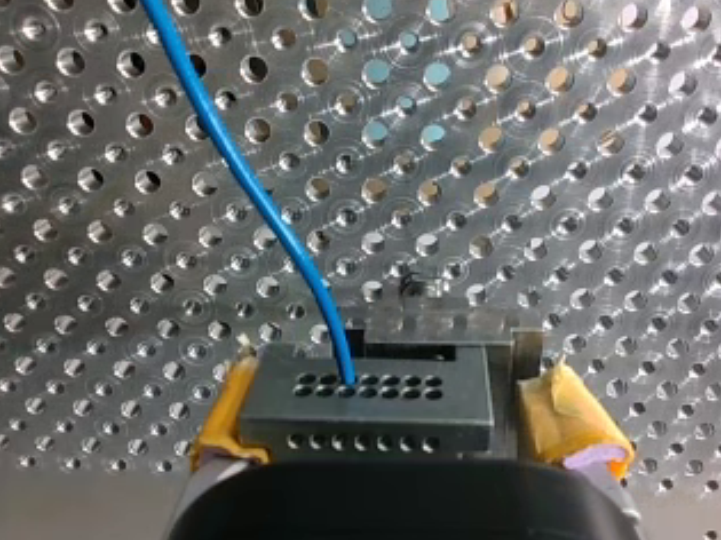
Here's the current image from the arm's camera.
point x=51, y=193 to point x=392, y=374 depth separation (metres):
0.136
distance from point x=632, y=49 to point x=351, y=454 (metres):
0.175
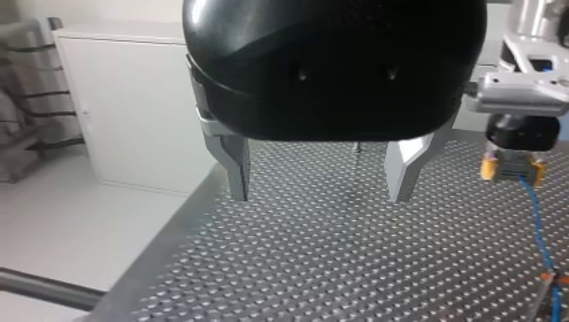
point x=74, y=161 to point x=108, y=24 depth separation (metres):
0.456
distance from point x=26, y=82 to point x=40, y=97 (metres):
0.094
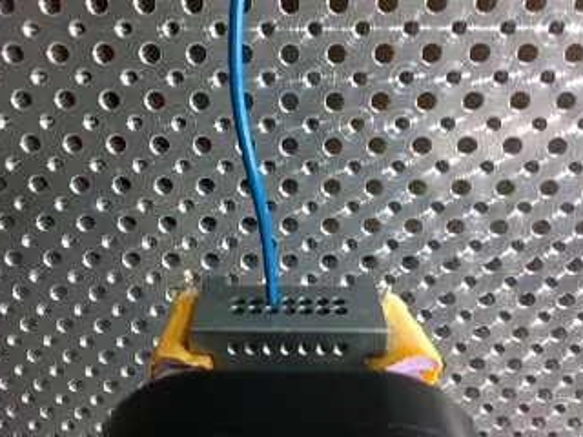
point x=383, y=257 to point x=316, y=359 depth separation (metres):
0.170
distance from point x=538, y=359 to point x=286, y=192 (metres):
0.163
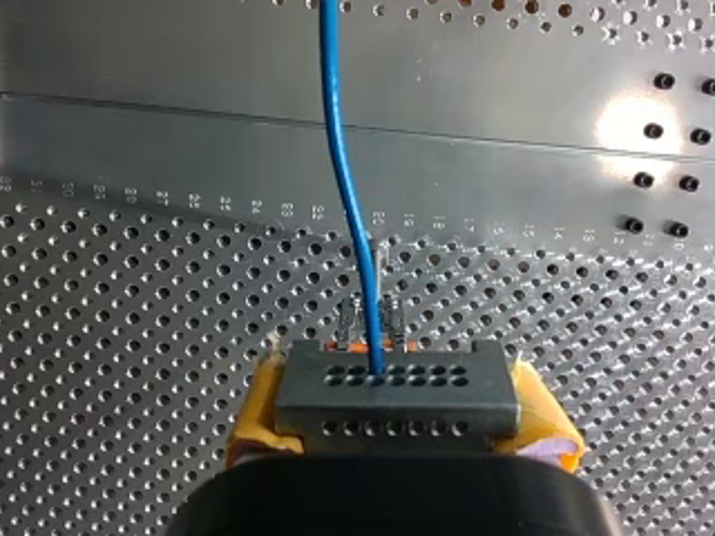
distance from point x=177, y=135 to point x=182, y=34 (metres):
0.059
